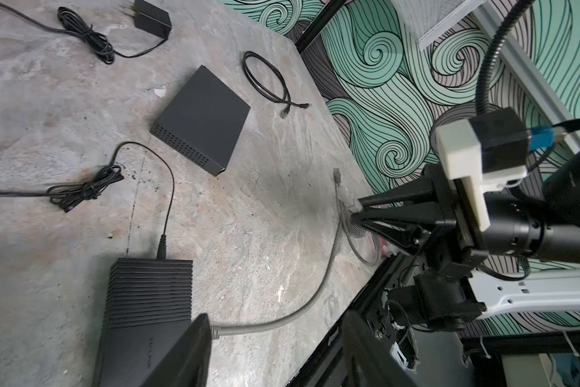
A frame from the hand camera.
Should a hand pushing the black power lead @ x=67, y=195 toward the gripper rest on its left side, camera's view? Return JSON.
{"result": "yes"}
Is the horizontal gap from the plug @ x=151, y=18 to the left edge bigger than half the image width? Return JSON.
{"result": "no"}
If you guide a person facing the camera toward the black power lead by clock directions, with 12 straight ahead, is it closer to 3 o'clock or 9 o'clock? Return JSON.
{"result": "3 o'clock"}
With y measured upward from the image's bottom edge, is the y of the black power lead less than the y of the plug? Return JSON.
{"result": "yes"}
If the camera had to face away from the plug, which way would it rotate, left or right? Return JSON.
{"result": "right"}
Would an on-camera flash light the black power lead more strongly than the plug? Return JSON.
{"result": "yes"}
